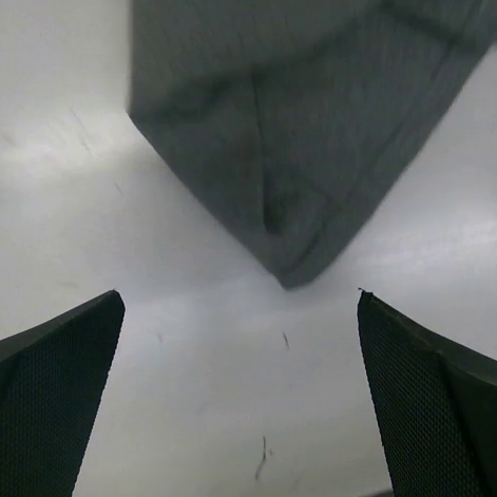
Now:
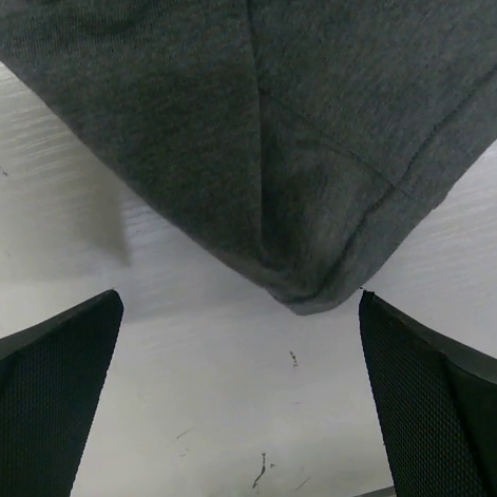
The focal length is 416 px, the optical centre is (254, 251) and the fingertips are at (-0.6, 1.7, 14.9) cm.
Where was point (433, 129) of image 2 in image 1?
[360, 174]
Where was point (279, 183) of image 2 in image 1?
[273, 198]
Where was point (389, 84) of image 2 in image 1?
[333, 150]
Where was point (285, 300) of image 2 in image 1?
[275, 271]
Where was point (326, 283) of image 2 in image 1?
[302, 260]
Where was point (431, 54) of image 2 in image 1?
[352, 135]
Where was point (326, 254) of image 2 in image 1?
[301, 243]
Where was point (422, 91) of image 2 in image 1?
[351, 153]
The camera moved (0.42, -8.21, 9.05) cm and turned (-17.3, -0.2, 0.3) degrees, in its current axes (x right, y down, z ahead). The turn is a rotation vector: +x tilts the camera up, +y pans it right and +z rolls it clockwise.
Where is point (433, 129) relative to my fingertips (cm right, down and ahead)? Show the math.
Match in image 1: (360, 174)
Lens distortion: small
Without the rotation = (360, 174) rotated by (17.3, 0.2, -0.3) degrees = (373, 31)
Disparity in y = 31 - 129 = -98 px
Pixels from centre = 31 - 251 = -220 px
Depth = (focal length · move down - pixels from centre · move ahead) / disparity = (416 · (-8.21) - (-220) · 9.05) / (-98) = (-3415.36 - (-1991)) / (-98) = -1424.36 / (-98) = 14.5 cm
Right of the camera = (x - centre x) · depth / focal length = (433 - 254) · 14.5 / 416 = 6.2 cm
Down from the camera = (y - centre y) · depth / focal length = (129 - 251) · 14.5 / 416 = -4.3 cm
From the fingertips = (right, down, depth) - fingertips = (6.2, -4.3, 14.5) - (-0.6, 1.7, 14.9) = (6.8, -6.0, -0.4) cm
Between the fingers? no
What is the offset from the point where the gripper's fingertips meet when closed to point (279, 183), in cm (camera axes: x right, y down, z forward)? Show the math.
Match in image 1: (273, 198)
Lens distortion: small
Without the rotation = (273, 198) rotated by (17.3, 0.2, -0.3) degrees = (276, 61)
Disparity in y = 61 - 183 = -122 px
Pixels from centre = 61 - 251 = -190 px
Depth = (focal length · move down - pixels from centre · move ahead) / disparity = (416 · (-8.21) - (-190) · 9.05) / (-122) = (-3415.36 - (-1719.5)) / (-122) = -1695.86 / (-122) = 13.9 cm
Right of the camera = (x - centre x) · depth / focal length = (279 - 254) · 13.9 / 416 = 0.8 cm
Down from the camera = (y - centre y) · depth / focal length = (183 - 251) · 13.9 / 416 = -2.3 cm
From the fingertips = (right, down, depth) - fingertips = (0.8, -2.3, 13.9) - (-0.6, 1.7, 14.9) = (1.4, -4.0, -1.0) cm
Between the fingers? no
